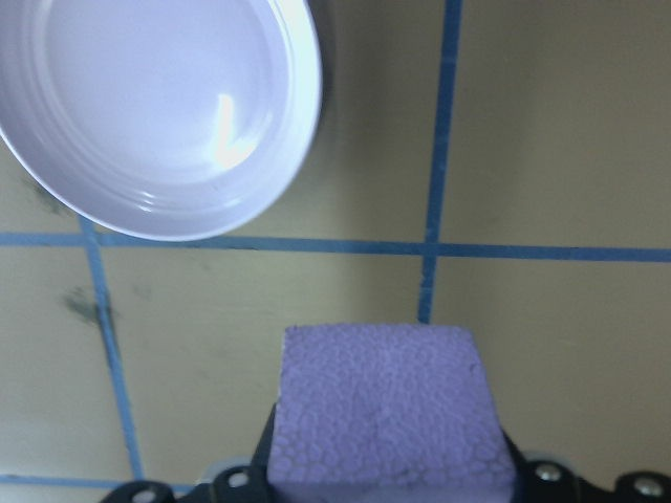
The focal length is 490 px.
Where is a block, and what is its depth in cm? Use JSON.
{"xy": [383, 403], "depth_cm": 12.5}
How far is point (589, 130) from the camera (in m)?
0.30
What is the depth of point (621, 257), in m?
0.34
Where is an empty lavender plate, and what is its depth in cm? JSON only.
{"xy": [158, 105], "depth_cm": 30.2}
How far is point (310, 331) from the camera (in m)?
0.15
